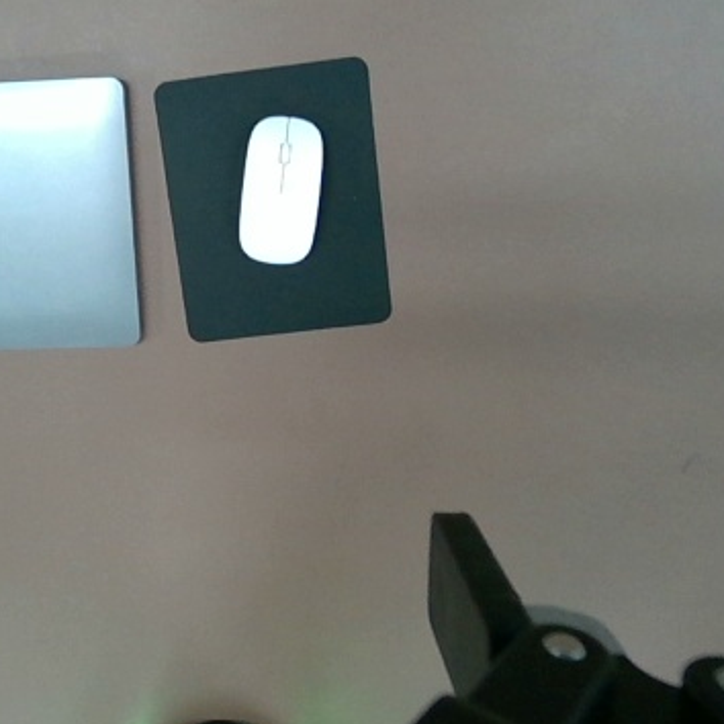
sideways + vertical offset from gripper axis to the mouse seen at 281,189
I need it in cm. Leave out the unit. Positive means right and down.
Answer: +3.6, -7.3
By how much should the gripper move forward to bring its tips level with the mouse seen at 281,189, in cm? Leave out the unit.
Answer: 44.0
